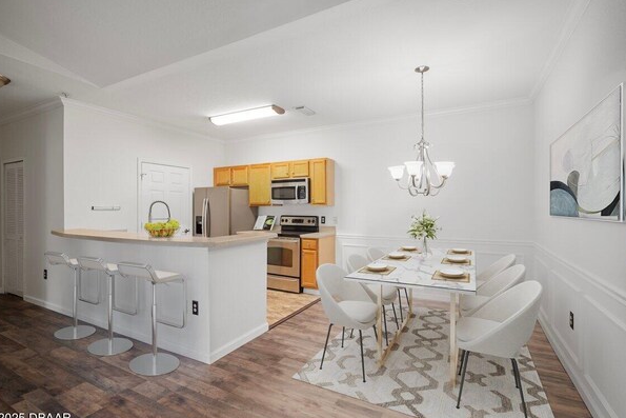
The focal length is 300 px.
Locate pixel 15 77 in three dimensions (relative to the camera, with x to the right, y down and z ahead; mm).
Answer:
(-3083, -1362, 3268)

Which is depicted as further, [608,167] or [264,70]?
[264,70]

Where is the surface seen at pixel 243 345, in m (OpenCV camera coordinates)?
(-0.67, 1.32, 2.93)

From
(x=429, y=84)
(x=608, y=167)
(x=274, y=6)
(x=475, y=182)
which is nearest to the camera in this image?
(x=608, y=167)

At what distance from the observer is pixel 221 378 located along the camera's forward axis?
237cm

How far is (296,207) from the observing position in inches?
213

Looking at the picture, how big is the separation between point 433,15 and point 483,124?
2.39 m

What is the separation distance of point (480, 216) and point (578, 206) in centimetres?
198

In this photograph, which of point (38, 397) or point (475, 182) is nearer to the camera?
point (38, 397)

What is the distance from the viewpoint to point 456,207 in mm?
4207

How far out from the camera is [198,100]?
12.8ft

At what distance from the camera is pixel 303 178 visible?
4.97 metres

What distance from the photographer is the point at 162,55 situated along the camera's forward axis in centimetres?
282

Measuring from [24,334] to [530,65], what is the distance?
578 centimetres

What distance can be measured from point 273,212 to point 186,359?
3.26m

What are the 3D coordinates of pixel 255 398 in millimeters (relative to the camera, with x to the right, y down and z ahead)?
(-400, 1318, 2108)

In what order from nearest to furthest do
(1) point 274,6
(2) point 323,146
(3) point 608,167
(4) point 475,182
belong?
(3) point 608,167 < (1) point 274,6 < (4) point 475,182 < (2) point 323,146

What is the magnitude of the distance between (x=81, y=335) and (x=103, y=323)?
0.26m

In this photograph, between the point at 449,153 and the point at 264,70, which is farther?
the point at 449,153

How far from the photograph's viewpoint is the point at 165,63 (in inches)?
116

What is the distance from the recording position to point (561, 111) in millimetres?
2603

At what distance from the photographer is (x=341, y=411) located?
76.9 inches

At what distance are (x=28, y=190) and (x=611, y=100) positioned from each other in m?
6.23
